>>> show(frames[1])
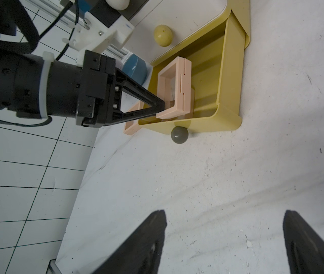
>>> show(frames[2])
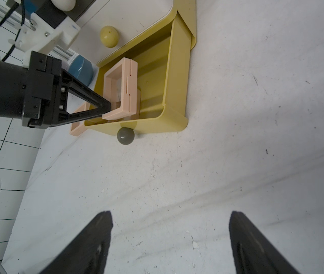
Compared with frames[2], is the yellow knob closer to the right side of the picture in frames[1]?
yes
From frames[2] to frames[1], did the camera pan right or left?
left
